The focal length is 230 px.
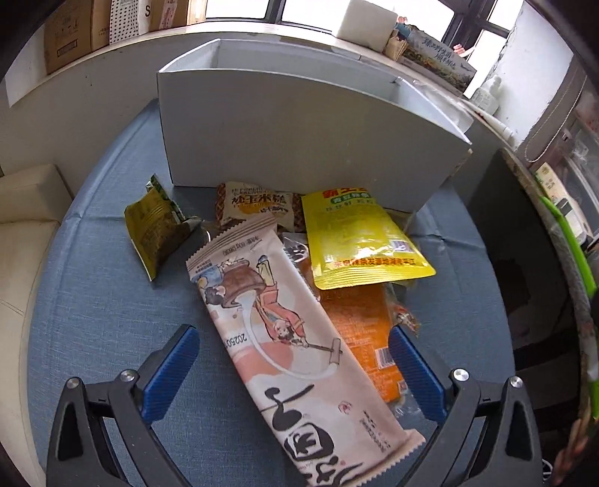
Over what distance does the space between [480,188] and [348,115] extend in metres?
0.678

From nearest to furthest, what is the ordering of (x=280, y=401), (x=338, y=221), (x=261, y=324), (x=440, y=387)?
(x=440, y=387) → (x=280, y=401) → (x=261, y=324) → (x=338, y=221)

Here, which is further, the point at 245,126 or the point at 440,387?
the point at 245,126

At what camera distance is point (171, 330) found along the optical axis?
0.463ft

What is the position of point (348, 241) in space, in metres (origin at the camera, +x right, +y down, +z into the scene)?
(0.039, -0.014, 0.166)

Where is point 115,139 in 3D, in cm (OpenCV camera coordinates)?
(-26.2, -17.6, 22.4)

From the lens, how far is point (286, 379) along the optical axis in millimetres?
101

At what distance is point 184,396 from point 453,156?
1.017 ft

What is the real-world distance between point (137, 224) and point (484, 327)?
0.375 meters

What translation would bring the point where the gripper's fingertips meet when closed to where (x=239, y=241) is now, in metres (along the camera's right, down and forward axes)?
(-0.037, -0.047, 0.019)

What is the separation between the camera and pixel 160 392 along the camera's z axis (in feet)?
0.210

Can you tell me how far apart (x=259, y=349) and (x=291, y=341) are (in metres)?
0.016

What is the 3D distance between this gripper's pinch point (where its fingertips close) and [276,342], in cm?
2.3

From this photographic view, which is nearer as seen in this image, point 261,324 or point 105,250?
point 261,324

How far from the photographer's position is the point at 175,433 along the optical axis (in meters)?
0.106

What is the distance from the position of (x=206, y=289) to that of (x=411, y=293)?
0.593 ft

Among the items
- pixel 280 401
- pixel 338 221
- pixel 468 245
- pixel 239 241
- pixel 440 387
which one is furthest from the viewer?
pixel 468 245

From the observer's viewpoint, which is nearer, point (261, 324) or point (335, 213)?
point (261, 324)

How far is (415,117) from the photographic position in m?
0.144

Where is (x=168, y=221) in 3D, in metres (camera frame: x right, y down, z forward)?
(-0.094, -0.028, 0.150)

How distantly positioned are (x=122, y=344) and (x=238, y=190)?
159mm

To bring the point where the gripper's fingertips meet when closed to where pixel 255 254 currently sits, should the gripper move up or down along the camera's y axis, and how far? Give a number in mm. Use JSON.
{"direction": "up", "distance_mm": 38}

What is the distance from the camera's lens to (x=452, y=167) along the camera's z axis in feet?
0.616

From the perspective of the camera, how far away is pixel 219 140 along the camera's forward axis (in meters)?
0.163

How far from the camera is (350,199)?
0.199m

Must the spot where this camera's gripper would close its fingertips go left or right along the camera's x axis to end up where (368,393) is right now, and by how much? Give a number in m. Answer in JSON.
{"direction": "right", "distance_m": 0.037}

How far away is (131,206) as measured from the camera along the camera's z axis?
0.149 m
